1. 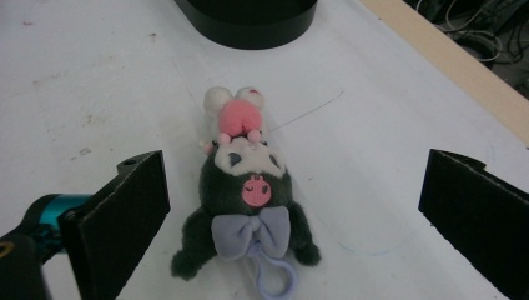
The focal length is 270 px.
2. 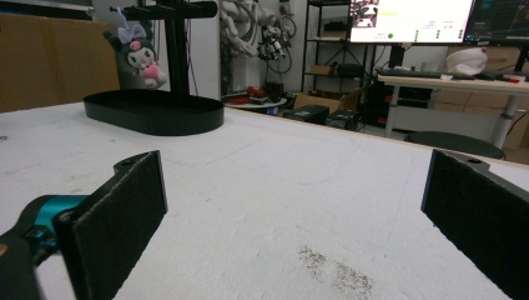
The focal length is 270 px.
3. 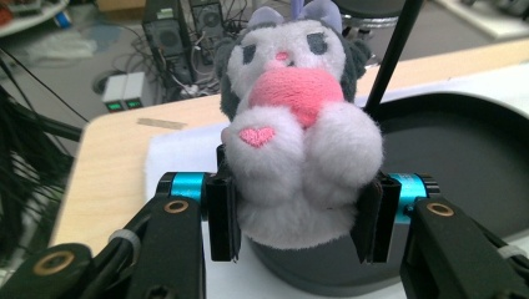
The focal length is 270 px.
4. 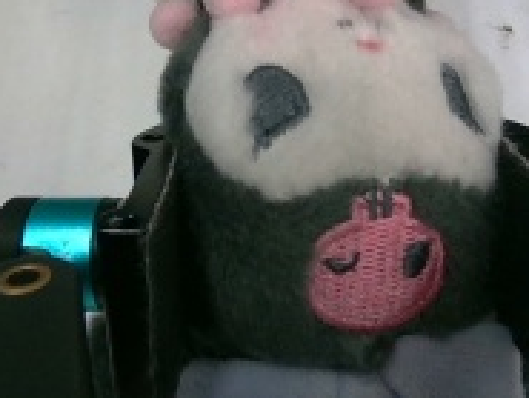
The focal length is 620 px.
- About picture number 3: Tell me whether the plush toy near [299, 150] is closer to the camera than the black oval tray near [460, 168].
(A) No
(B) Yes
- B
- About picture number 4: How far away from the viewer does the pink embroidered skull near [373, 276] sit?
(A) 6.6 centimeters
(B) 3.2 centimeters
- A
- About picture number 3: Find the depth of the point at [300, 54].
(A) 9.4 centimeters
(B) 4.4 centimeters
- A
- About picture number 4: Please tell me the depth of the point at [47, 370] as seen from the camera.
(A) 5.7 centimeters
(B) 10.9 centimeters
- A
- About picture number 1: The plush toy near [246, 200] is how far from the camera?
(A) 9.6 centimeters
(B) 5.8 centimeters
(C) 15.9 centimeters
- C
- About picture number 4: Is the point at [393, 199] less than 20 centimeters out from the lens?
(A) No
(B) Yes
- B
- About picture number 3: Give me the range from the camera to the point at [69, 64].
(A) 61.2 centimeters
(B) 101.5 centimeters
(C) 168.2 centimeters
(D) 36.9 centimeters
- C
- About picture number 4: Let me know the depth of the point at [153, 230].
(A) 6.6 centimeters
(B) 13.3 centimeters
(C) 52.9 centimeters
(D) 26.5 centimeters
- A
